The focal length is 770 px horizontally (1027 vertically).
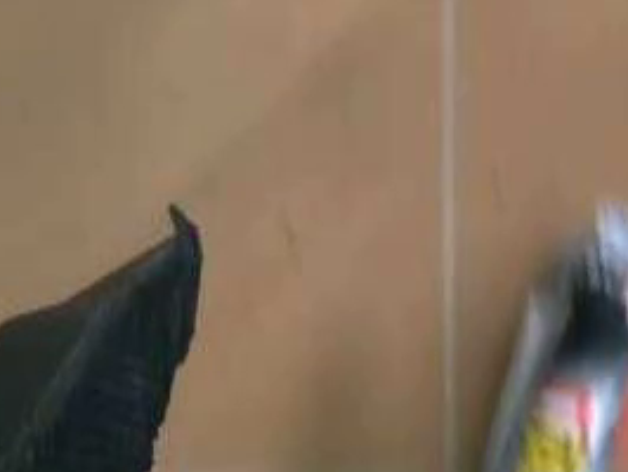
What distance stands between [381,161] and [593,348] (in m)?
0.124

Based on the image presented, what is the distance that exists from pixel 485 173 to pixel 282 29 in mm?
117

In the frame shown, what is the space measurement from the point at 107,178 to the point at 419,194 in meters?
0.142

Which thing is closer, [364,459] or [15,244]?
[364,459]

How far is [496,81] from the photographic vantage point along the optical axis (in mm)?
350

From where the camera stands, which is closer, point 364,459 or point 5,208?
point 364,459

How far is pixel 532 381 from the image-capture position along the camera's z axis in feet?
0.857

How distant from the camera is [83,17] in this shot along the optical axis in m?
0.406

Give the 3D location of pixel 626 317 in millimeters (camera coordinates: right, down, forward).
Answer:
(113, 22, 261)

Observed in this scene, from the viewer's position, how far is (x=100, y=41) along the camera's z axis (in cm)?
39.9

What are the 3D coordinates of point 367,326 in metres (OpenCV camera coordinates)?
(0.023, 0.028, 0.317)

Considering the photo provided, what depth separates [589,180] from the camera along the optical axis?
323 millimetres

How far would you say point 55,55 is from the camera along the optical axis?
40.0 cm

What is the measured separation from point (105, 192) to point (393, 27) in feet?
0.475

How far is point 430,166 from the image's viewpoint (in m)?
0.340

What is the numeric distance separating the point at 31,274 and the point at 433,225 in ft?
0.571

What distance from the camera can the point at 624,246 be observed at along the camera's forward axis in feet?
0.891

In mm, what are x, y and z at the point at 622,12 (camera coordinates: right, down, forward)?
(150, -81, 353)

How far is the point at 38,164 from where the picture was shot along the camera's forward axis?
1.235 feet

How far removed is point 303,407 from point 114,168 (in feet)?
0.418
